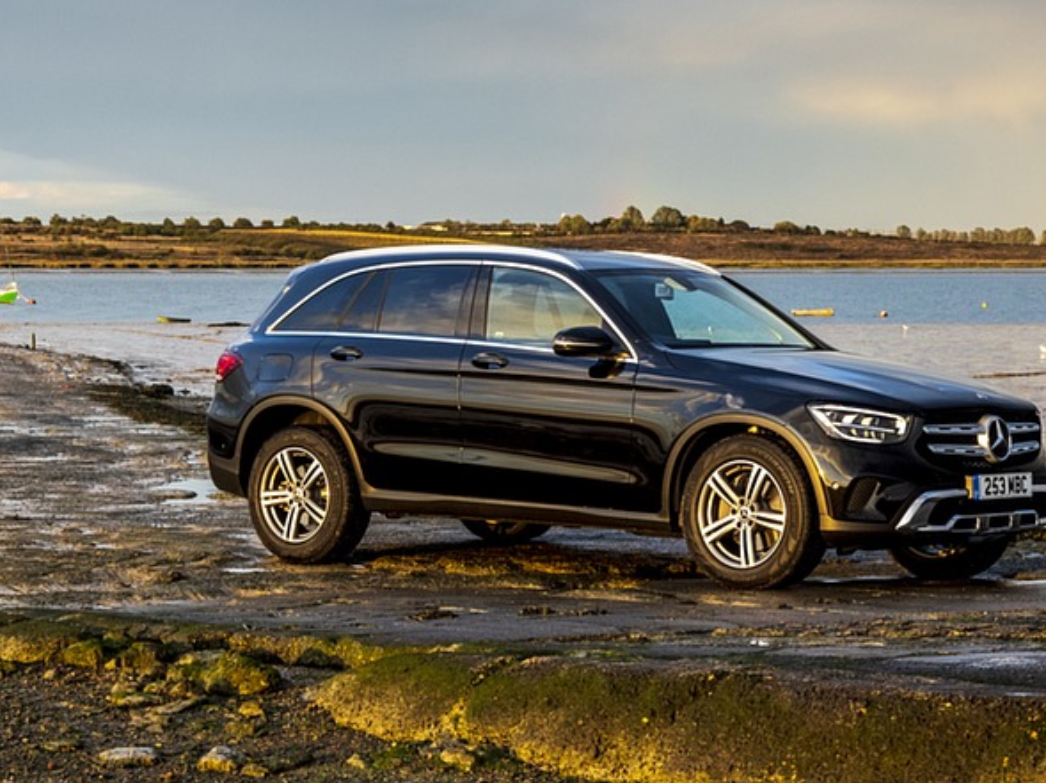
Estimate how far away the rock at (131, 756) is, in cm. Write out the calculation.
Edge pixels: (97, 757), (158, 756)
Real size ~ 22.4 cm
Size in the image = sqrt((158 - 97)**2 + (757 - 756)**2) = 61 px
Focal length ~ 2010 px
Distance from the camera = focal length * real size / size in the image = 2010 * 22.4 / 61 = 738.1 cm
